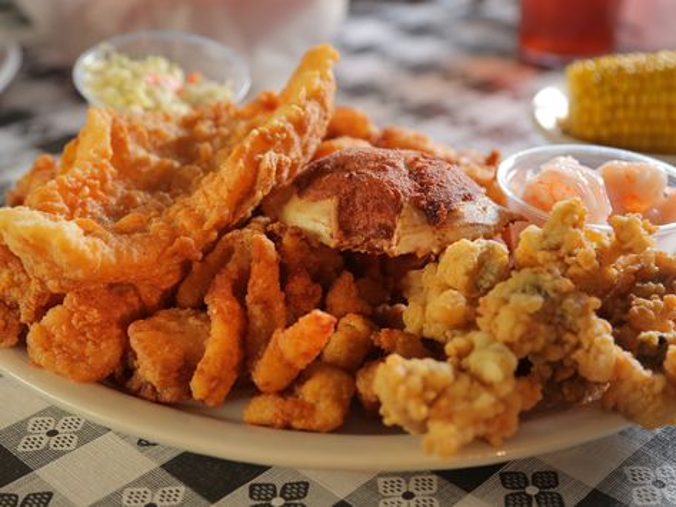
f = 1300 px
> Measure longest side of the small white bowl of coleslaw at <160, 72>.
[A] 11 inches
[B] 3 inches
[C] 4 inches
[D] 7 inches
C
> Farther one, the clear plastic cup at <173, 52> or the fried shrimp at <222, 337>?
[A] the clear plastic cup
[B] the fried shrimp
A
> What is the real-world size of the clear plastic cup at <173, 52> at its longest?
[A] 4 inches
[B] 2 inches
A
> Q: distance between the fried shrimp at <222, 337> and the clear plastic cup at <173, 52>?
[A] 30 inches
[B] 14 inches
B
